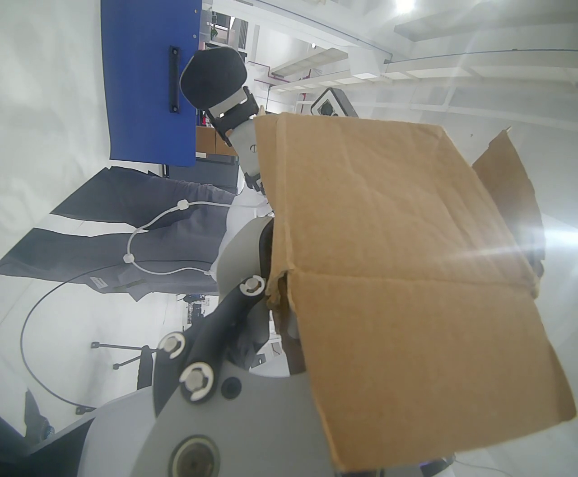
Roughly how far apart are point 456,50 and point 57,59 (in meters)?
7.496

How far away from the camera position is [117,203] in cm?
74.8

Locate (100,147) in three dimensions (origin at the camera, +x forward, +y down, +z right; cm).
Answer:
(41.7, -18.3, -36.4)

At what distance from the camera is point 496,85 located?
171.28 inches

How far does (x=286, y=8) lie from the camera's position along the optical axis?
5.162 m

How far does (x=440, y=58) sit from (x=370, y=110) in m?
2.081

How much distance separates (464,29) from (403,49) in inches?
71.51

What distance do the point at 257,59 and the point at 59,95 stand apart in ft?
29.037

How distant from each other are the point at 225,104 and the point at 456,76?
24.610ft

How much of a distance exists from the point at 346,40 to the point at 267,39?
242.1 cm

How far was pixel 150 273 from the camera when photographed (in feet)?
2.051

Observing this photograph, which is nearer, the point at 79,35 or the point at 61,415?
the point at 79,35

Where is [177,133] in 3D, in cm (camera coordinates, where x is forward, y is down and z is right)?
(55.5, -27.5, -27.1)

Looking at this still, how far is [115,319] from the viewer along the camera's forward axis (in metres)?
2.116

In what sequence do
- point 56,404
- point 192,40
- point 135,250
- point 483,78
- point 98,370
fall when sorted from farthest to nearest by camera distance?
point 483,78 → point 98,370 → point 56,404 → point 135,250 → point 192,40

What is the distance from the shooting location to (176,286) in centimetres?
67.3

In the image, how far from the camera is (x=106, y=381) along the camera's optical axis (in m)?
1.756

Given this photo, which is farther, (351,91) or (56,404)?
(351,91)

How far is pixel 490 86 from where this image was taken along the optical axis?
4465 mm

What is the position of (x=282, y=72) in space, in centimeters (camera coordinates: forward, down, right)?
(732.3, -575.6, 4.0)

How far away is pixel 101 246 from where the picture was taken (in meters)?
0.617

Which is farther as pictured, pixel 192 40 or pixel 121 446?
pixel 192 40

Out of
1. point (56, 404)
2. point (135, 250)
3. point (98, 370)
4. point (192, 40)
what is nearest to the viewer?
point (192, 40)
